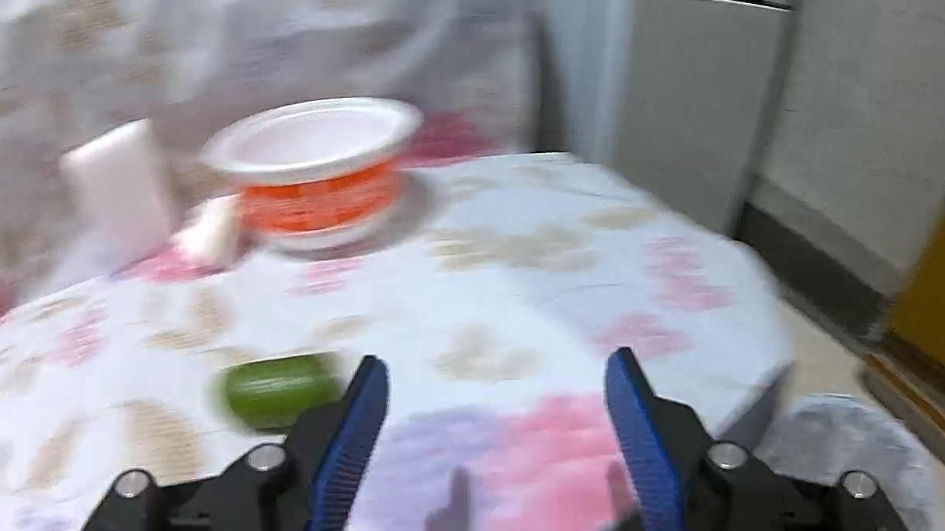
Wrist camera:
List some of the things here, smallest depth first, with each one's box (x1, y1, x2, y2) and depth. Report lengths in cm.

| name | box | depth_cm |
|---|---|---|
| green cucumber piece | [221, 355, 341, 432] | 18.6 |
| orange and white bowl | [203, 98, 422, 252] | 26.8 |
| white rectangular block | [61, 120, 180, 262] | 27.3 |

